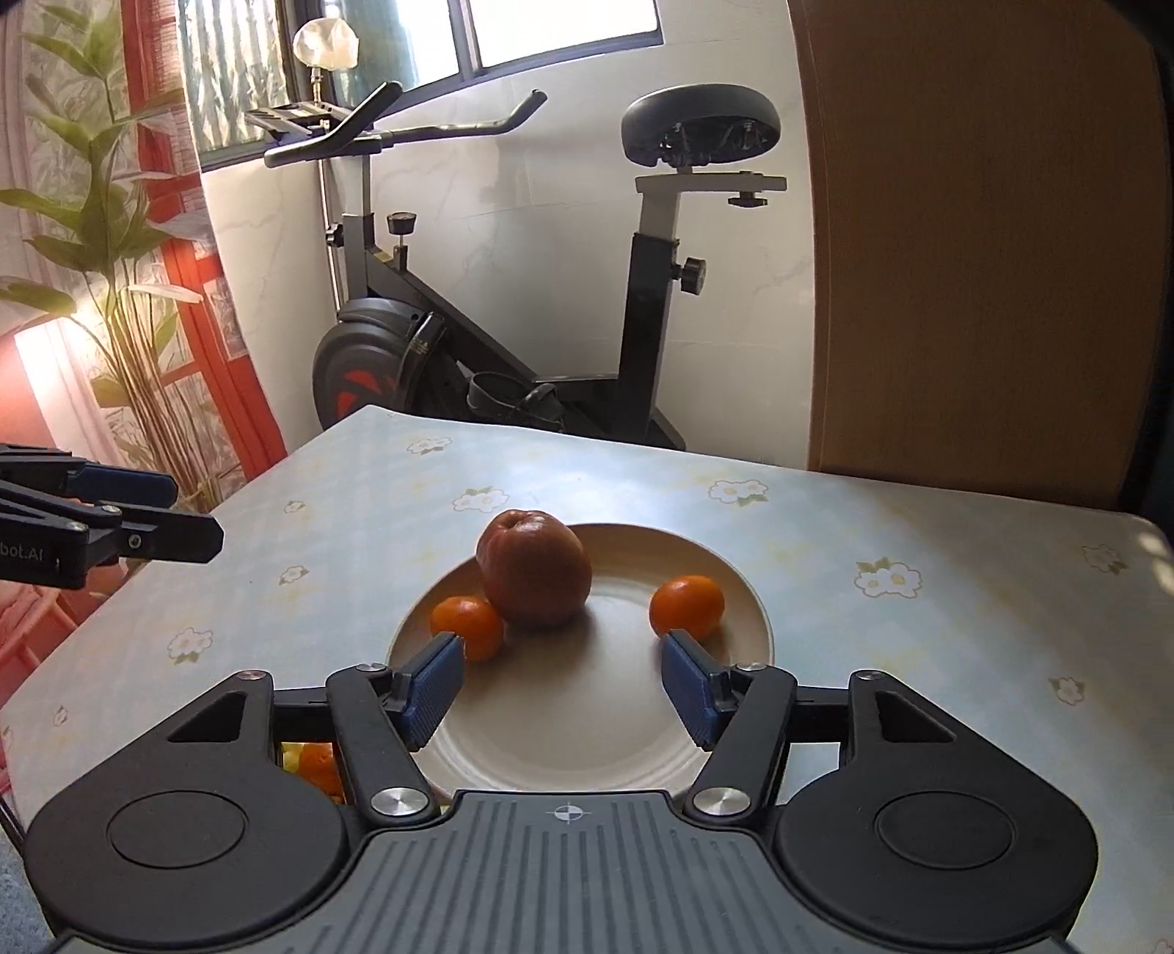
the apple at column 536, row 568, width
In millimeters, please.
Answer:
60 mm
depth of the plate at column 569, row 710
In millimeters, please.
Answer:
259 mm
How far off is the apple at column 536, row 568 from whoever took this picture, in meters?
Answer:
0.283 m
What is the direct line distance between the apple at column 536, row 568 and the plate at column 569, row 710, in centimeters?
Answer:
7.5 cm
